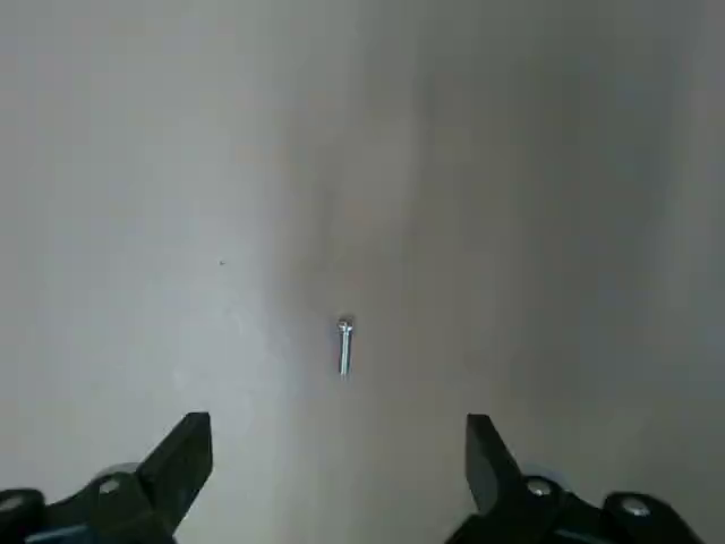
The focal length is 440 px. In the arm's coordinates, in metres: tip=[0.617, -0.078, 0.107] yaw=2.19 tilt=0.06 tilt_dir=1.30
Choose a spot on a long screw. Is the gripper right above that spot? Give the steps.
Long screw: at (343, 346)
Spot straight below the gripper: (347, 332)
Error right in the picture ~ -0.002 m
Error up in the picture ~ -0.008 m
Picture right, in the arm's axes = (cos(yaw), sin(yaw)) = (cos(2.19), sin(2.19)) = (-0.580, 0.814)
Picture up, in the arm's axes = (-sin(yaw), cos(yaw)) = (-0.814, -0.580)
Move = error right * picture right + error up * picture up = -0.002 * (-0.580, 0.814) + (-0.008) * (-0.814, -0.580) = (0.008, 0.003) m
New position = tip + move = (0.617, -0.078) + (0.008, 0.003) = (0.625, -0.075) m
Distance to move = sqrt(0.008**2 + 0.003**2) = 0.009 m
Lined up (within 0.02 m)? 0.009 < 0.02, so yes
